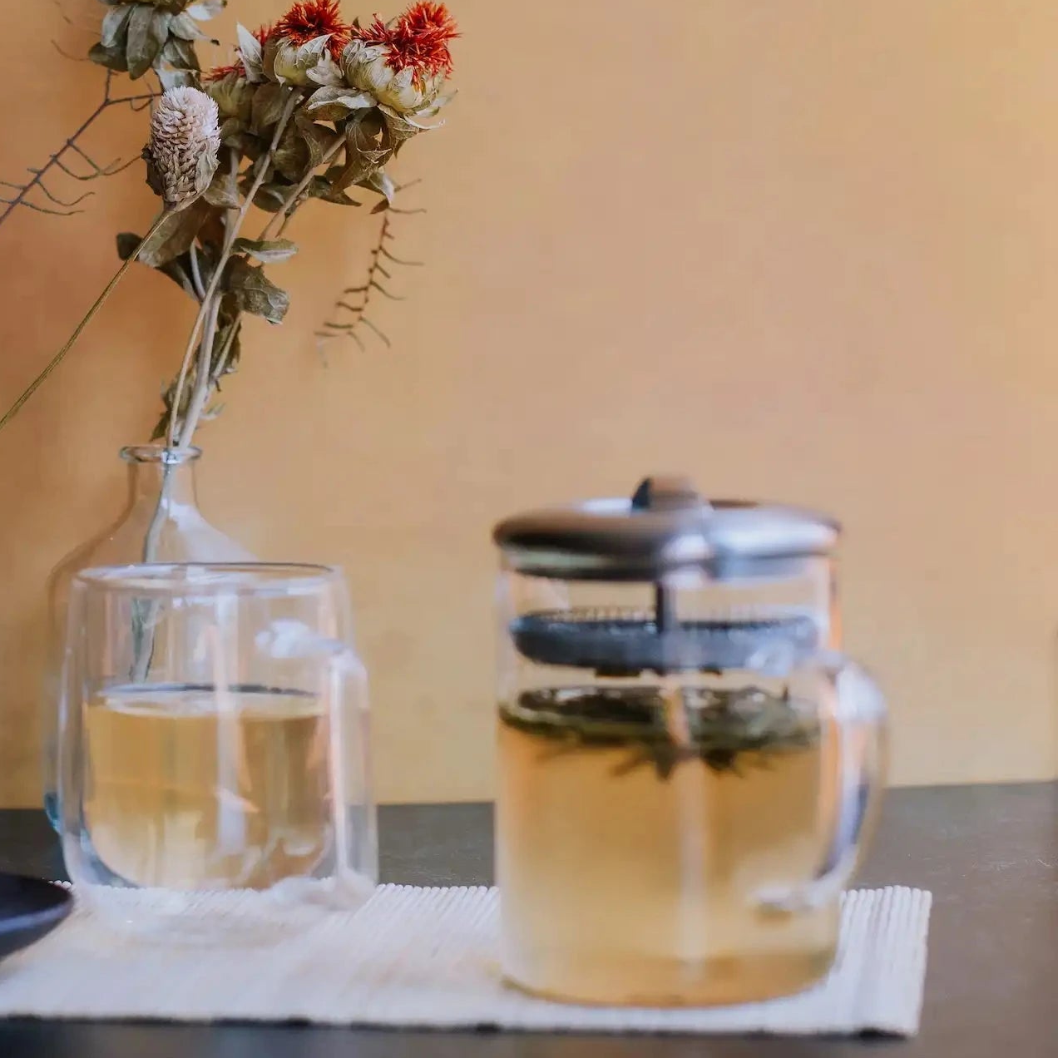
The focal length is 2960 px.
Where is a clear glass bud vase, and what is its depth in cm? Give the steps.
Pixel: (131, 542)
Opposite edges: (48, 818), (191, 449)
Apparent span = √((191 - 48)² + (818 - 449)²) = 396 px
Real span ≈ 15.2 cm
Depth = focal length × real span / apparent span = 2960 × 15.2 / 396 = 113.6 cm
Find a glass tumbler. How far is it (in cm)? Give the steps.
Pixel: (213, 737)
Opposite edges: (180, 564), (253, 903)
Apparent span = √((253 - 180)² + (903 - 564)²) = 347 px
Real span ≈ 10.3 cm
Depth = focal length × real span / apparent span = 2960 × 10.3 / 347 = 87.9 cm
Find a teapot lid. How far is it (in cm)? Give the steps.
Pixel: (662, 536)
Opposite edges: (496, 539), (835, 532)
Apparent span = √((835 - 496)² + (539 - 532)²) = 339 px
Real span ≈ 9.5 cm
Depth = focal length × real span / apparent span = 2960 × 9.5 / 339 = 82.9 cm
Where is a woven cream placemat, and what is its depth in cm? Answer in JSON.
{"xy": [254, 976], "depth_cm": 86.8}
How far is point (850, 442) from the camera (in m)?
1.188
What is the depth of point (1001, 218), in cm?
119.2
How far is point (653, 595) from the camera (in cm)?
82.4
